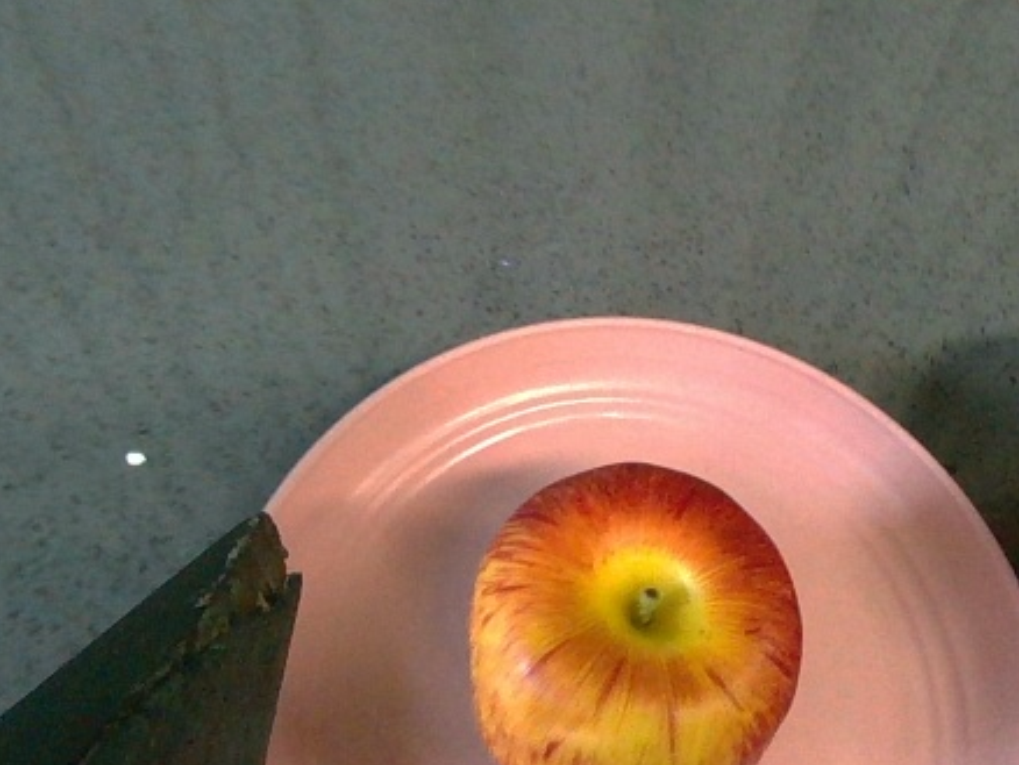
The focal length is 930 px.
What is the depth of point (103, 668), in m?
0.074
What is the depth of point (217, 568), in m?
0.087
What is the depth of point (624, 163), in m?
0.371
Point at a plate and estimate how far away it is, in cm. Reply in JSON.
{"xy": [913, 761], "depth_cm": 22.4}
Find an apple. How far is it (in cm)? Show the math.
Position in the image: (633, 598)
Opposite edges: (471, 647), (801, 647)
Span in pixels = 801 - 471 = 330 px
Actual span: about 6.6 cm
Depth = focal length * actual span / span in pixels = 930 * 6.6 / 330 = 18.6 cm
